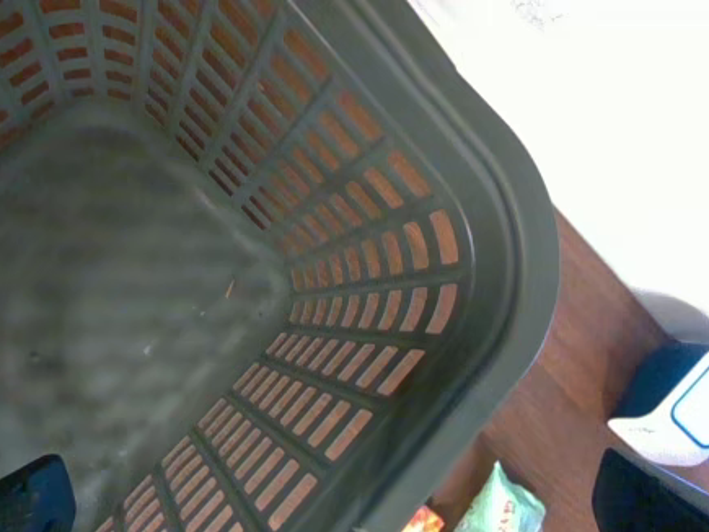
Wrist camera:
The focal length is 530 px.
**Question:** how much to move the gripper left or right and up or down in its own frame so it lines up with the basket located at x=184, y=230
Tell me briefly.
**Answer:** Move 12.1 centimetres left and 6.6 centimetres down.

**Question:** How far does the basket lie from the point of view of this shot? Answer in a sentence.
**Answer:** The distance between the camera and the basket comes out to 41.8 centimetres.

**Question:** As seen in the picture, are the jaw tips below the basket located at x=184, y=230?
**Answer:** Yes.

